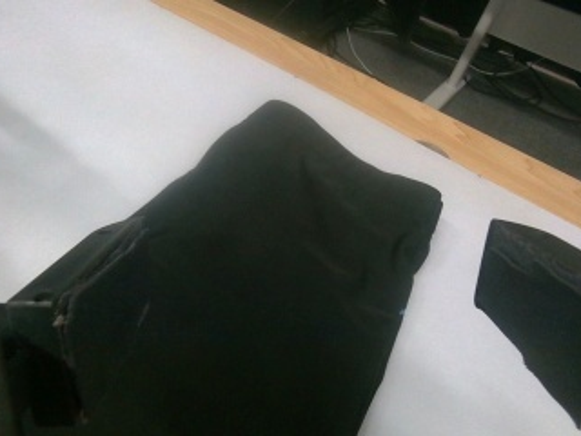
The camera sees the cloth @ (280, 246) at a depth of 10.0 inches.
The camera's distance to the point at (578, 133) comes out to 62.5 inches.
Of the point at (231, 244) and the point at (46, 297), the one with the larger depth is the point at (231, 244).
Comparing how far the point at (113, 255) and the point at (531, 395) are from the camera, the farther is the point at (531, 395).
The segment joining the point at (578, 133) and the cloth @ (280, 246) has a length of 70.4 inches.
The z-distance from the camera to the point at (88, 304) is 2.5 inches.
In this image, the depth of the point at (0, 195) is roughly 10.1 inches.
